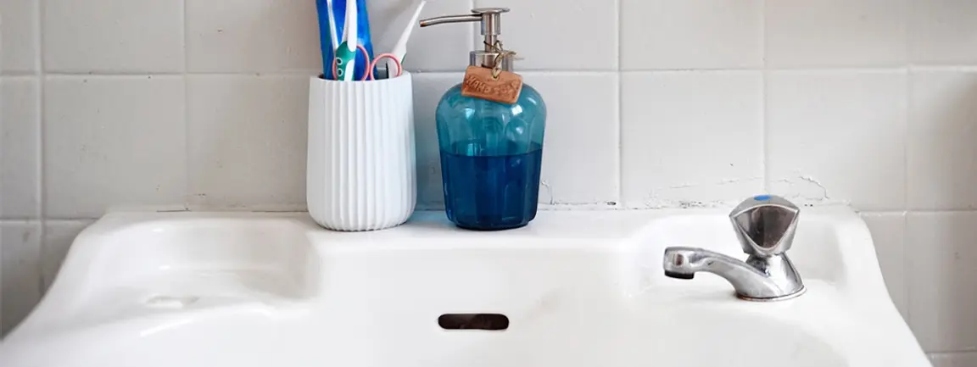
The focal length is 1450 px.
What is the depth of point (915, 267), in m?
1.212
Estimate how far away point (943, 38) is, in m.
1.185
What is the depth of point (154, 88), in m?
1.202
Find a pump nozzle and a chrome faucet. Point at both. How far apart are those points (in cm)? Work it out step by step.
Pump nozzle: pixel (487, 33), depth ≈ 114.0 cm
Chrome faucet: pixel (760, 246), depth ≈ 107.1 cm
Offset across the image ≈ 26.1 cm
Depth offset = 114.0 - 107.1 = 6.9 cm
Straight-line distance = √(offset across the image² + depth offset²) = √(26.1² + 6.9²) = 27.0 cm
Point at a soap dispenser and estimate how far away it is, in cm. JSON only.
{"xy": [490, 135], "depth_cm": 113.9}
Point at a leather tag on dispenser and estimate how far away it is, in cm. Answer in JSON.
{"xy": [492, 85], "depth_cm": 112.6}
